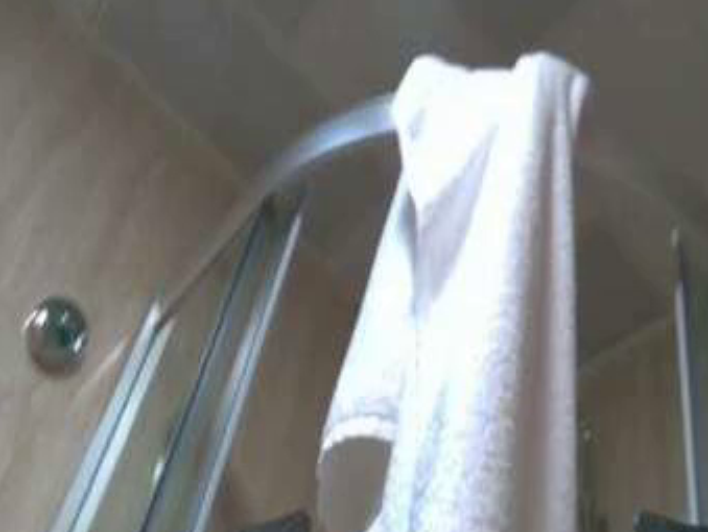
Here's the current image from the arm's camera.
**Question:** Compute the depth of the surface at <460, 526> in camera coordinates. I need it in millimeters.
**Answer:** about 392 mm

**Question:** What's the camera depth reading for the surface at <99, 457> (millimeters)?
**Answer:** about 1091 mm

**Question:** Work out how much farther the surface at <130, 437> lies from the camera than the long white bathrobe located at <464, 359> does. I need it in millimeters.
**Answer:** about 637 mm

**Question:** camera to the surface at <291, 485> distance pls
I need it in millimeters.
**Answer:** about 1334 mm

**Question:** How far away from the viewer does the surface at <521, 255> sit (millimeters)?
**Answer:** about 559 mm

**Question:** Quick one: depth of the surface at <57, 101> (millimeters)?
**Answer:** about 1316 mm

